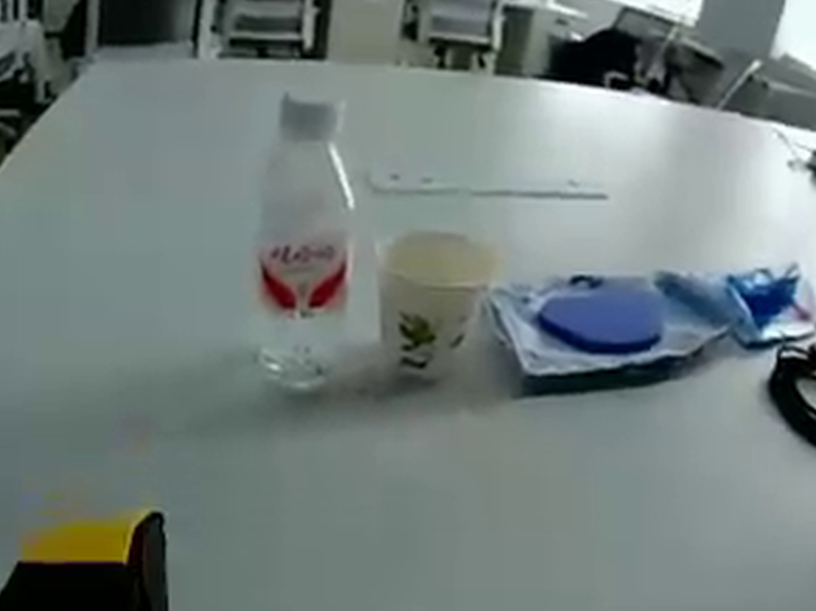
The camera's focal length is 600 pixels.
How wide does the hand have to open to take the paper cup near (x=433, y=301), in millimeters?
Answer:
62 mm
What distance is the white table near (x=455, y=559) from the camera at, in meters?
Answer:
0.268 m
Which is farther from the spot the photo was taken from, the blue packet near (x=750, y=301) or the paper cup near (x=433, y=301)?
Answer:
the blue packet
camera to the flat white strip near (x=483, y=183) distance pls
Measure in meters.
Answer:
0.692 m
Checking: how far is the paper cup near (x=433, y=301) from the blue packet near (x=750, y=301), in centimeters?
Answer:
32.8 cm
